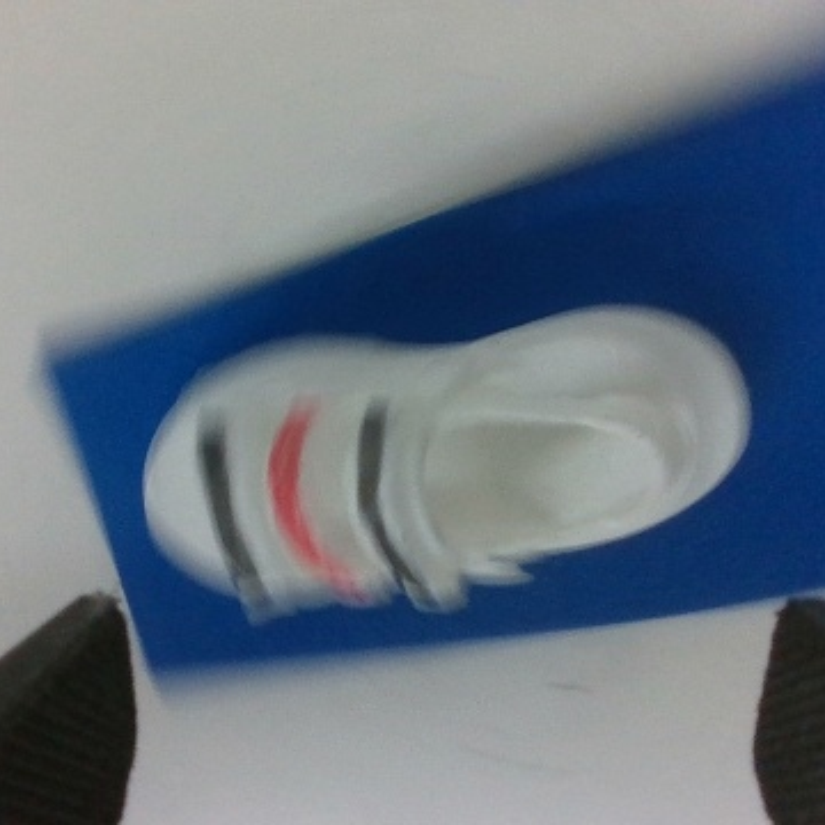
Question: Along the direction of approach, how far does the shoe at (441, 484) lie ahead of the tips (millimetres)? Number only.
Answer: 93

